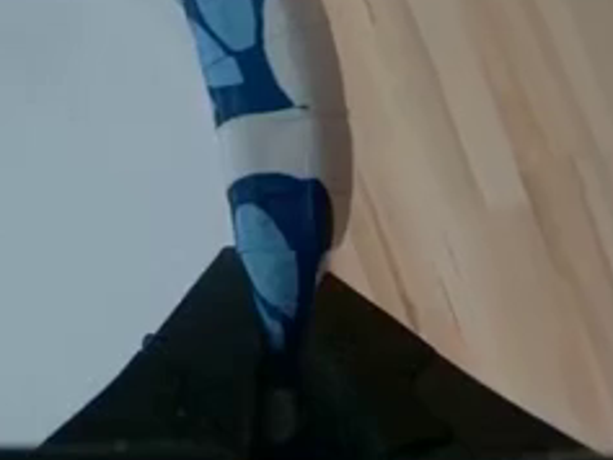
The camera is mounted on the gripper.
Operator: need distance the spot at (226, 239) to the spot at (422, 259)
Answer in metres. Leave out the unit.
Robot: 0.283
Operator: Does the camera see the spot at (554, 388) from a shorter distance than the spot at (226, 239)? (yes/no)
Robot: No.
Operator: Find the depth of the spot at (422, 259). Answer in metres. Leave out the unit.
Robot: 0.406
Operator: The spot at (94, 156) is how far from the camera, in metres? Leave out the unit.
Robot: 0.143
